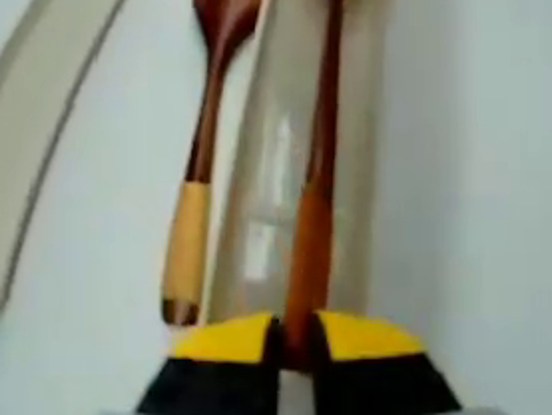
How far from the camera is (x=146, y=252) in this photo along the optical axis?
0.16 meters

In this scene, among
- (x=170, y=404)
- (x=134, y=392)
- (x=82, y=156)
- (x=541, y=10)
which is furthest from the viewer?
(x=541, y=10)

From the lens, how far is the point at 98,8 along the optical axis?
0.613ft

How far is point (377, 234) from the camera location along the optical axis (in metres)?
0.16

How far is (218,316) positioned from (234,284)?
0.01 metres

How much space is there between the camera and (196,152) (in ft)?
0.55

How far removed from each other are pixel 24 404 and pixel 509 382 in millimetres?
204

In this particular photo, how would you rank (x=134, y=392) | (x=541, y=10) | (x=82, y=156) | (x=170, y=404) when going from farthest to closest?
(x=541, y=10)
(x=82, y=156)
(x=134, y=392)
(x=170, y=404)

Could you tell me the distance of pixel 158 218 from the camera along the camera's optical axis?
163mm

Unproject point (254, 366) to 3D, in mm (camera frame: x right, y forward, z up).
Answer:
(-5, 88, -35)

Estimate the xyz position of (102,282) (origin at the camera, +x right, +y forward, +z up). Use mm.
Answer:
(-69, 157, -32)

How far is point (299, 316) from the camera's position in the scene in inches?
5.05

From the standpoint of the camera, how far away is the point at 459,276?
0.16m

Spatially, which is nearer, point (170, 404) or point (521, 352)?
point (170, 404)

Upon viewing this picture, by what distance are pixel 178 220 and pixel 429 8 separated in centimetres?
16.2

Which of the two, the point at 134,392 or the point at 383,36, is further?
the point at 383,36

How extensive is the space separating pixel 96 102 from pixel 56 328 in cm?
10.1

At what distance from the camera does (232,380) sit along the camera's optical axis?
80 mm

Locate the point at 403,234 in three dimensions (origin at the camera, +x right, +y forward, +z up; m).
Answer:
(0.051, 0.163, -0.012)

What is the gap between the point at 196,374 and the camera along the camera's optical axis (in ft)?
0.27

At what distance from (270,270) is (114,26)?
139mm

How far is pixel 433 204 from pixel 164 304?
114 millimetres

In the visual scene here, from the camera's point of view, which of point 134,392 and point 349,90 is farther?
point 349,90
